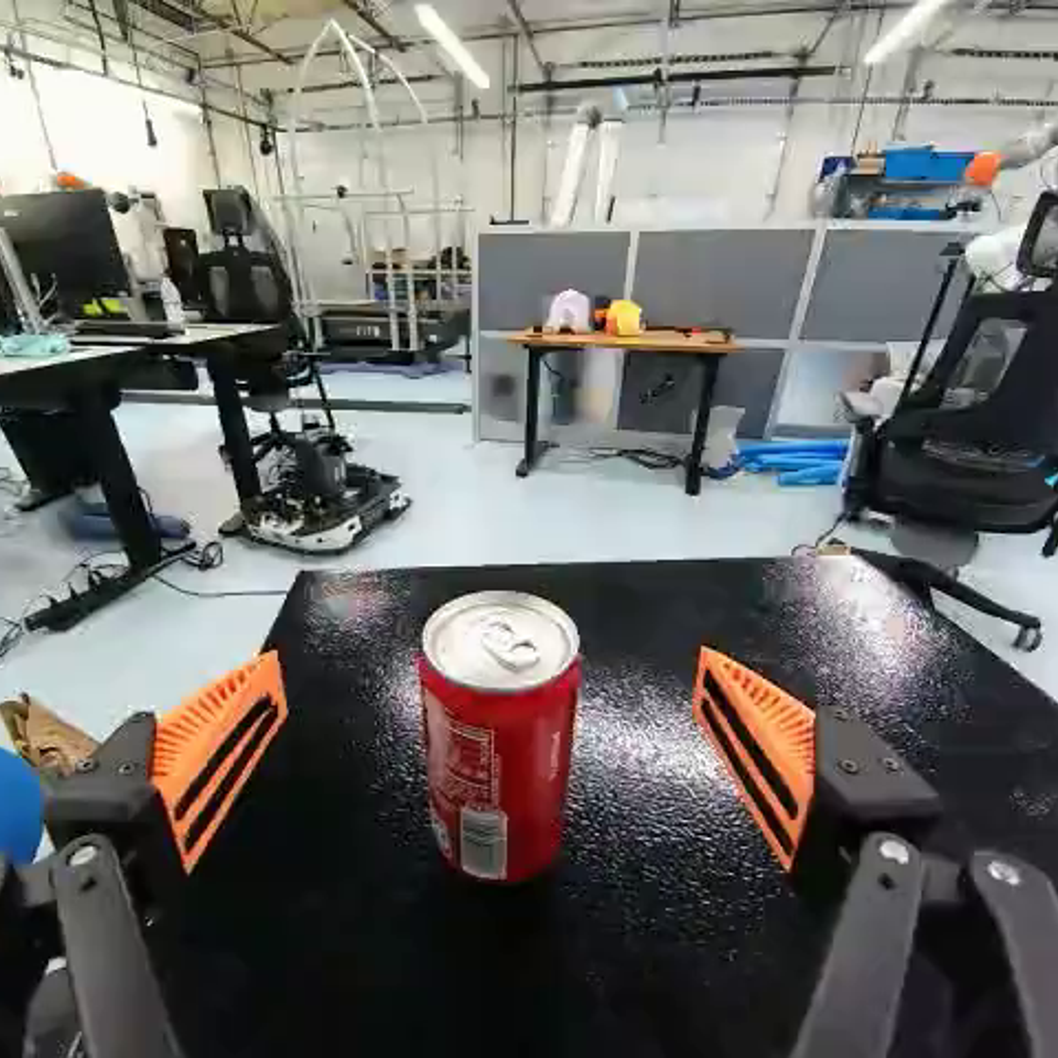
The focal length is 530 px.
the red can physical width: 5.2 cm
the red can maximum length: 11.3 cm
